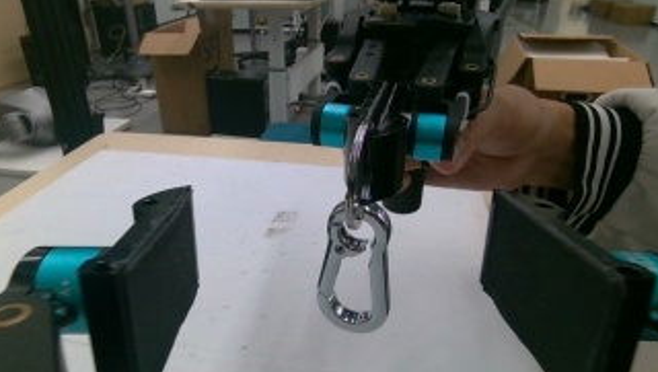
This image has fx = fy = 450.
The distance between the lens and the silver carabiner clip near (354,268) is 39.1 centimeters.
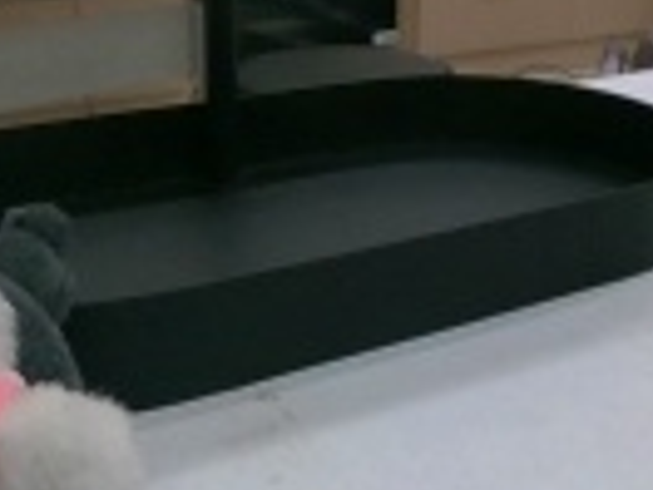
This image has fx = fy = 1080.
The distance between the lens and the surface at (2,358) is 18.9 centimeters.
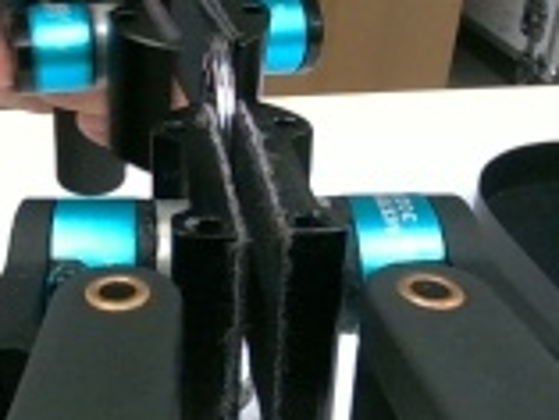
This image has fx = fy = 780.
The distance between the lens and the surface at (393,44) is 210.5 centimeters.
